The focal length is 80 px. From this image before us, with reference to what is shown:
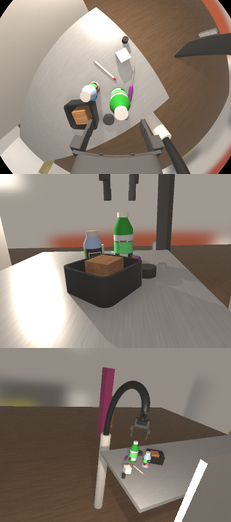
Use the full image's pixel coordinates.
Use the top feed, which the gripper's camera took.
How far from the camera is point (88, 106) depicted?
1.018 feet

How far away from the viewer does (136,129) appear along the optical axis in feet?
4.456

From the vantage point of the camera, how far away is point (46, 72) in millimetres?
287

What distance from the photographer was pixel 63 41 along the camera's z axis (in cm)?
26.3

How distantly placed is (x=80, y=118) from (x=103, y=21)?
37.5cm

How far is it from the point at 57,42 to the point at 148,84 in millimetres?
420

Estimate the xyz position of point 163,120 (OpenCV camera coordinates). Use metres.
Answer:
(0.922, 0.651, 1.338)

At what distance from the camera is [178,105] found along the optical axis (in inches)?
50.34

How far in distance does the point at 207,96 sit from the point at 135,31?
2478mm

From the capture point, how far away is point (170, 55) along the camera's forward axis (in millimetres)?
1084

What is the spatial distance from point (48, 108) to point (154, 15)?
1.750m

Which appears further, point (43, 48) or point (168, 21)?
point (168, 21)

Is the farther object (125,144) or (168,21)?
(125,144)

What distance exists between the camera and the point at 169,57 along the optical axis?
3.585 ft

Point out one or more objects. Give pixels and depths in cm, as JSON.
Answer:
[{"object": "cube", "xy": [82, 115], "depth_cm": 26.7}, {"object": "bottle", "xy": [119, 103], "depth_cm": 18.9}, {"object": "pen", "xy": [104, 70], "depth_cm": 28.5}, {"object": "cap", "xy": [108, 119], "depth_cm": 31.1}, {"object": "screwdriver", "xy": [131, 87], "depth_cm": 29.2}, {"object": "nut", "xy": [127, 119], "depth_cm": 33.0}]

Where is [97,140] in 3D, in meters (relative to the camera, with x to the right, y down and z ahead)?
(-0.094, 0.276, 0.365)

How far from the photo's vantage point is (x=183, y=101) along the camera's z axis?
126.7cm

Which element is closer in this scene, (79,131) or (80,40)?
(80,40)
